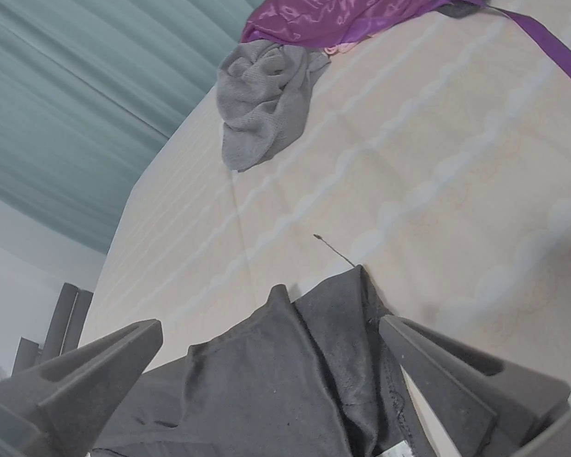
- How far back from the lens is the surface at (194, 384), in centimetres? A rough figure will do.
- 19 centimetres
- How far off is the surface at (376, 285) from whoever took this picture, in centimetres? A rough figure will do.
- 15 centimetres
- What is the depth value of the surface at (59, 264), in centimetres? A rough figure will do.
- 172 centimetres
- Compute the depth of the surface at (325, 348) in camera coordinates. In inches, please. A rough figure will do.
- 6 inches
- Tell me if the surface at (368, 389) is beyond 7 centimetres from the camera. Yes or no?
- Yes
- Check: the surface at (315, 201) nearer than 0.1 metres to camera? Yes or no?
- No
